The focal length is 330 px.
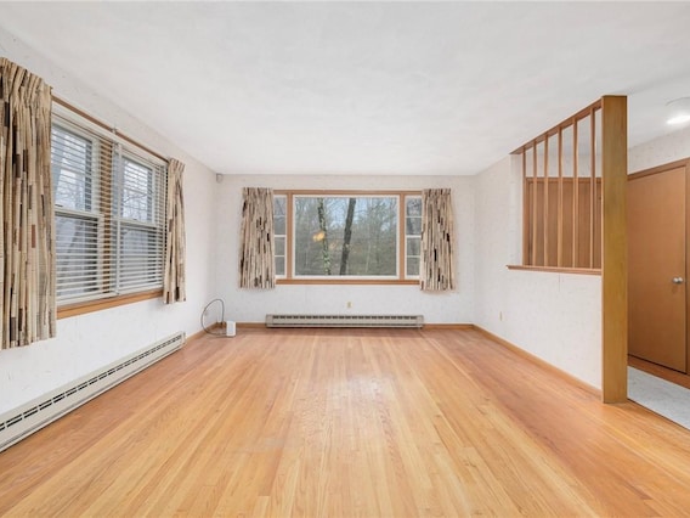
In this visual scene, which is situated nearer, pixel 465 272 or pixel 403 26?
pixel 403 26

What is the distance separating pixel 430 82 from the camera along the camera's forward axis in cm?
244

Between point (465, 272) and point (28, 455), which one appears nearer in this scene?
point (28, 455)

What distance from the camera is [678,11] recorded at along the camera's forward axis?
5.84 feet

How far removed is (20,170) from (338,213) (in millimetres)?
3922

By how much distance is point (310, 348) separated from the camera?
4074 millimetres

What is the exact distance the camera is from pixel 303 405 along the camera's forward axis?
2484 mm

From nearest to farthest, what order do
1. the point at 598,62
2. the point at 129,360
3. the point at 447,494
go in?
the point at 447,494, the point at 598,62, the point at 129,360

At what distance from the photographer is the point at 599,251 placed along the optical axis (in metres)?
3.02

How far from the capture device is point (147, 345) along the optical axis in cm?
333

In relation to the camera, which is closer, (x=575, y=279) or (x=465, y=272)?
(x=575, y=279)

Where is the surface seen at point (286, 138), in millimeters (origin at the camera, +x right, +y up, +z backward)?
(-649, 1323, -3586)

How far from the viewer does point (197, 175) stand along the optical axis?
15.0 ft

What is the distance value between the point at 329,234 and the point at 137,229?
2.78m

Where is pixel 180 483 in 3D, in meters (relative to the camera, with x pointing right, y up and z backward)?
(-0.82, -1.11, -1.61)

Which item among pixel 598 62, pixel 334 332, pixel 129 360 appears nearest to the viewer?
pixel 598 62

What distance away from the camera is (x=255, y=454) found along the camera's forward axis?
1856 millimetres

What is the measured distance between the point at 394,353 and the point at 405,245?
2.02 m

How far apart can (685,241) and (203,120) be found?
16.2 feet

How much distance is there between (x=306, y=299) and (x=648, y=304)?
4296 millimetres

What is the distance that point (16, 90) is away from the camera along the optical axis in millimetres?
1893

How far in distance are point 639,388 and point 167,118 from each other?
497 centimetres

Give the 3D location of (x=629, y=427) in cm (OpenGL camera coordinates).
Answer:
(191, -113, -222)
